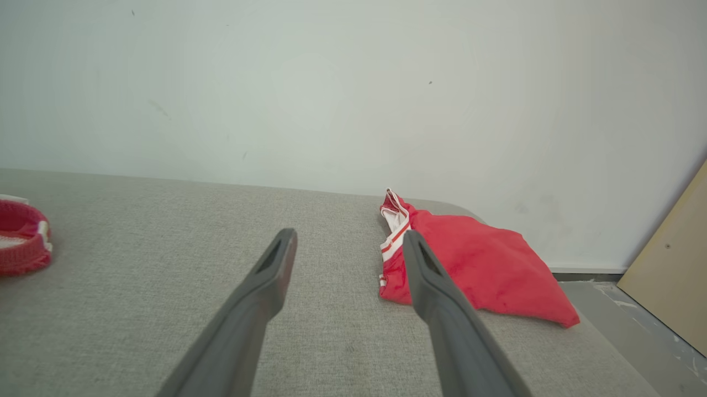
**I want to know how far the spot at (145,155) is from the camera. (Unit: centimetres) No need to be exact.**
57

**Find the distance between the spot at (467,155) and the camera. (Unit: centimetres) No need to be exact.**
64

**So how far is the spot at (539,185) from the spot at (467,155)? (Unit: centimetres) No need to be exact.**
24

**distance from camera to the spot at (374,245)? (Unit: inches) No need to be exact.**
13

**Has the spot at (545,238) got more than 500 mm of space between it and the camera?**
yes

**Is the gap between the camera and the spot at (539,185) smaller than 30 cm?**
no

